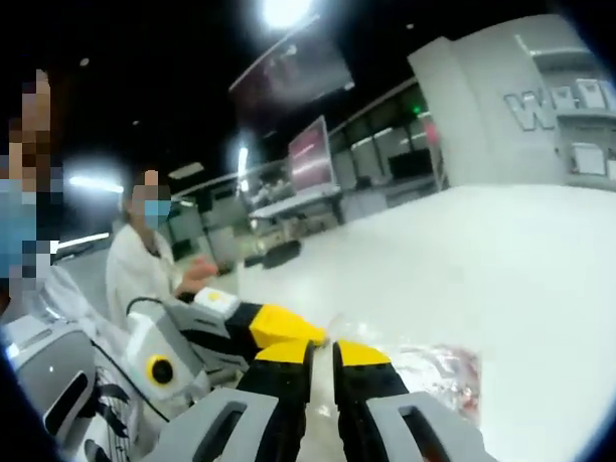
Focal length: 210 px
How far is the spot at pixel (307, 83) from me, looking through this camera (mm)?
Depth: 609 millimetres.
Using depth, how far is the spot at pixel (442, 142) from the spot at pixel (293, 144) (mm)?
About 2626 millimetres apart.
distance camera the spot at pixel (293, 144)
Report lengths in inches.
Depth: 35.8 inches.
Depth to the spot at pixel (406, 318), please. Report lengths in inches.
Roughly 7.6 inches.
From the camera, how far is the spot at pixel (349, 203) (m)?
Roughly 2.754 metres.
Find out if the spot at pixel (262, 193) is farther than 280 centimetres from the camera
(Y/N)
Y
